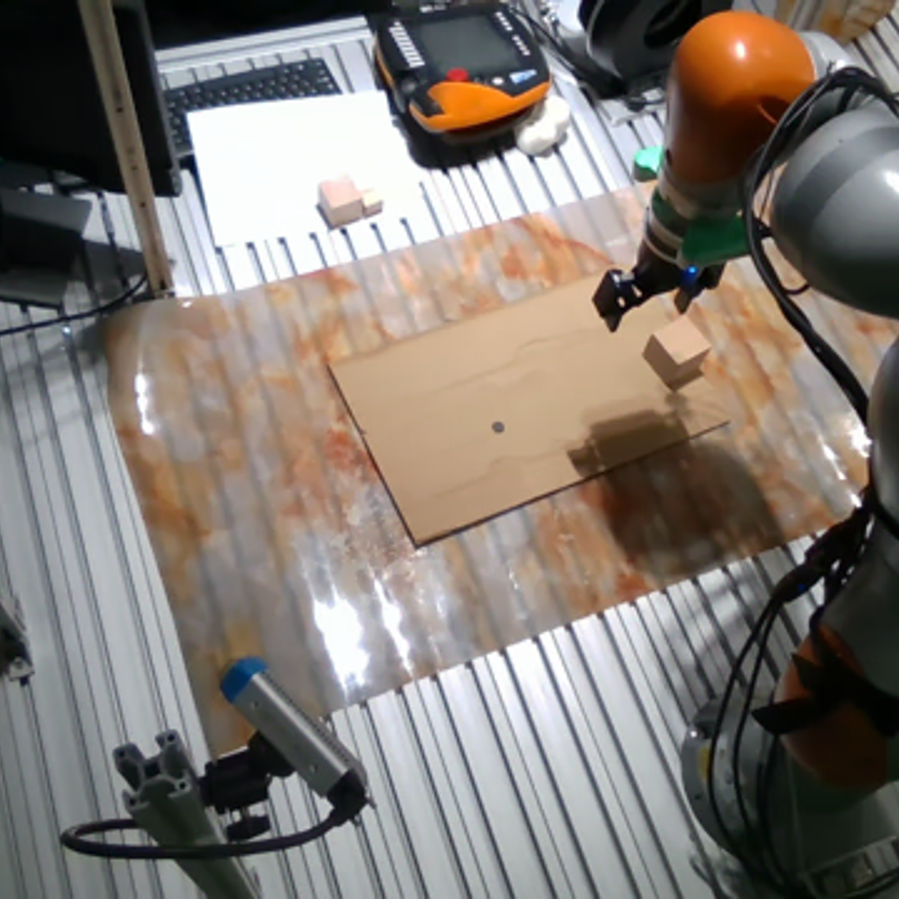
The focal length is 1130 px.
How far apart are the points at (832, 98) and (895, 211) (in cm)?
23.5
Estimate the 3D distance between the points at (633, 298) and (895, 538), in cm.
50.0
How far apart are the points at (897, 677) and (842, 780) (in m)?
0.123
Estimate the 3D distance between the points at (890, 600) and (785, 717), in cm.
15.9
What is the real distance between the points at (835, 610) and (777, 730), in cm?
12.5
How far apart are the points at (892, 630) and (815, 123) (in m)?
0.447
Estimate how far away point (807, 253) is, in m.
0.878
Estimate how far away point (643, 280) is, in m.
1.246
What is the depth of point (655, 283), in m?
1.257
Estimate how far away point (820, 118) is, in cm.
100.8
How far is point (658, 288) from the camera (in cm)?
125.4
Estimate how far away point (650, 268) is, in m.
1.223
